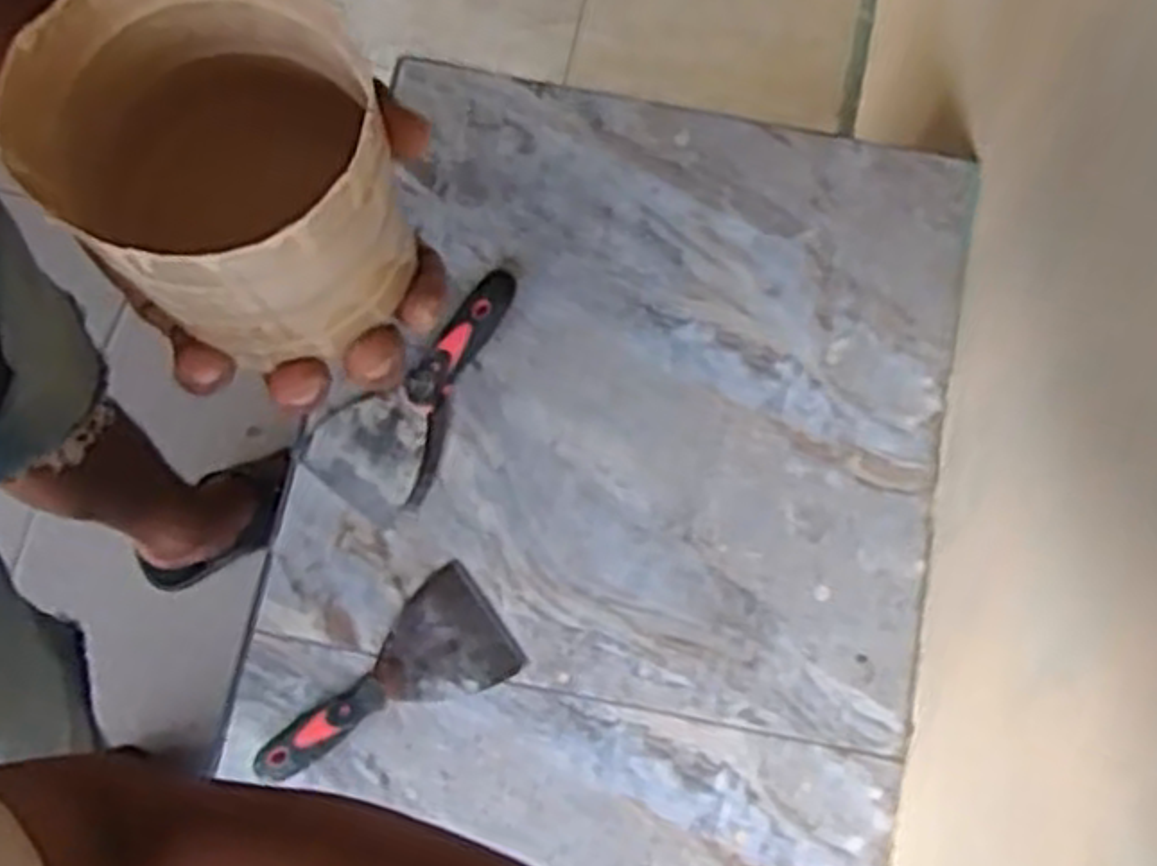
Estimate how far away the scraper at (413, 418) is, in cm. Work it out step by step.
Opposite edges: (303, 464), (517, 279)
Physical size ≈ 21.7 cm
Size in pixels = √((517 - 303)² + (464 - 279)²) = 283 px
Focal length ≈ 1230 px
Distance from the camera = focal length · physical size / size in pixels = 1230 · 21.7 / 283 = 94.3 cm
